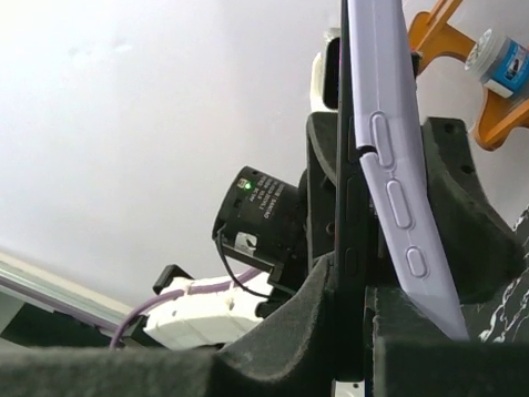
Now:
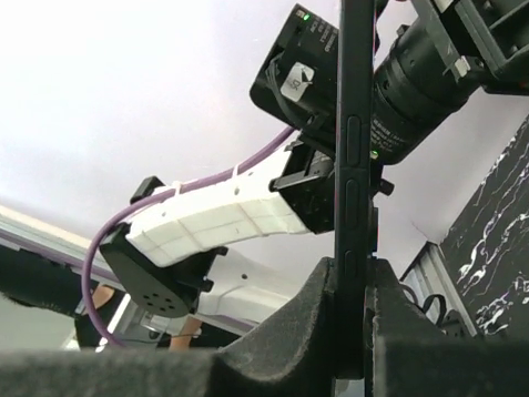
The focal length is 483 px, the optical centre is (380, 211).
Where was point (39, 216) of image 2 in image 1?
[73, 279]
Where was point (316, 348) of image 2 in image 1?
on the gripper
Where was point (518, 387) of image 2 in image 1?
on the gripper
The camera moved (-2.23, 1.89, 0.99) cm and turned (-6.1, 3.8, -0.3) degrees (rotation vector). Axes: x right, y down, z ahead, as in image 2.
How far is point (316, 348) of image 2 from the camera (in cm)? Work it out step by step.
Same point in image 1: it moves with the camera, so can't triangulate
Depth by eye ≈ 7.8 cm
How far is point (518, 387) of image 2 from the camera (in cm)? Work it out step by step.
Same point in image 1: it moves with the camera, so can't triangulate
Depth by eye ≈ 3.2 cm
